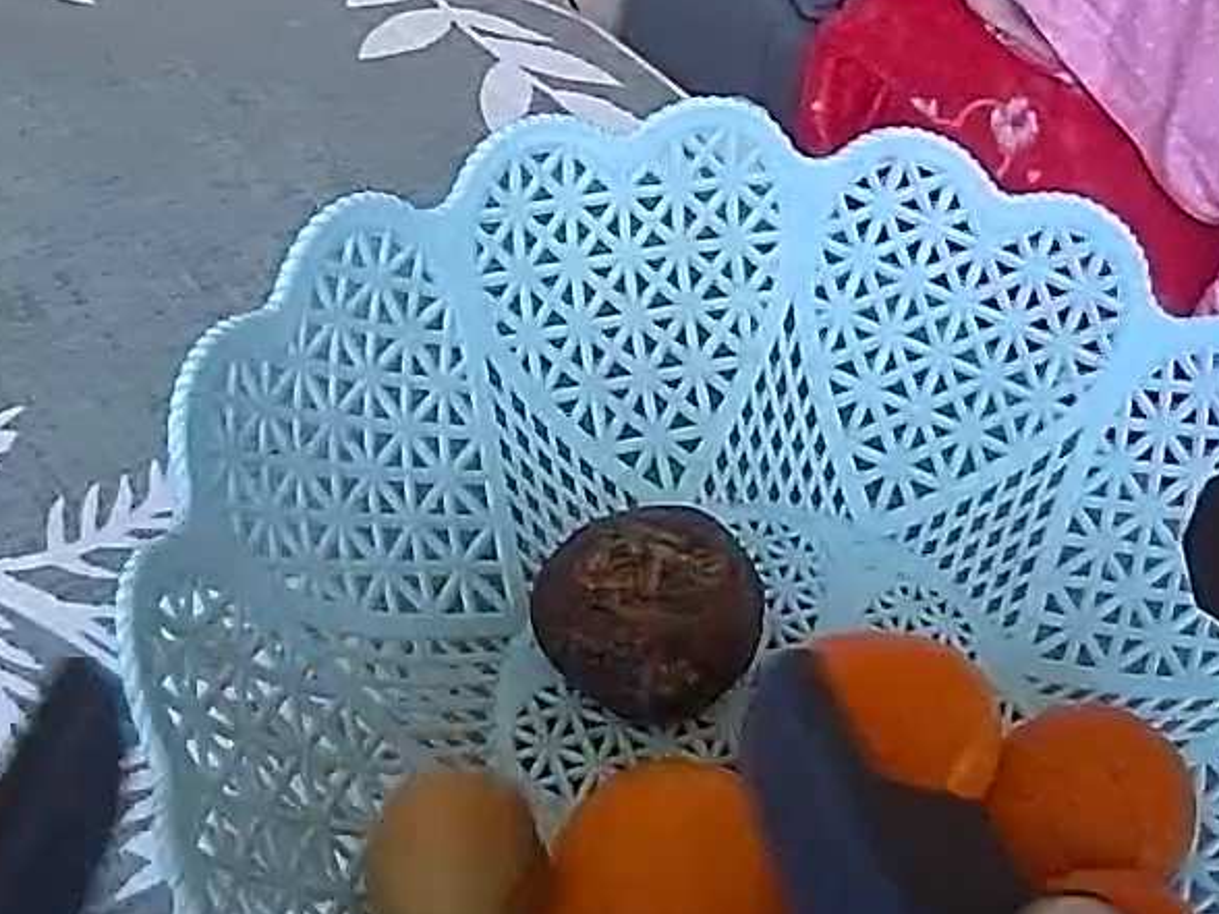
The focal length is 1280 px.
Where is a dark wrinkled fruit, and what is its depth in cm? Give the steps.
Pixel: (651, 595)
Opposite edges: (568, 681), (735, 542)
Span in the image = sqrt((735 - 568)^2 + (681 - 542)^2) = 217 px
Physical span: about 3.6 cm
Depth = focal length * physical span / span in the image = 1280 * 3.6 / 217 = 21.2 cm
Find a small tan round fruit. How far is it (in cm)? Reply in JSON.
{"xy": [455, 867], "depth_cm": 15.5}
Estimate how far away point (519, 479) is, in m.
0.234
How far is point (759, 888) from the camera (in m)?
0.159
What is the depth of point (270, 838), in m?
0.152
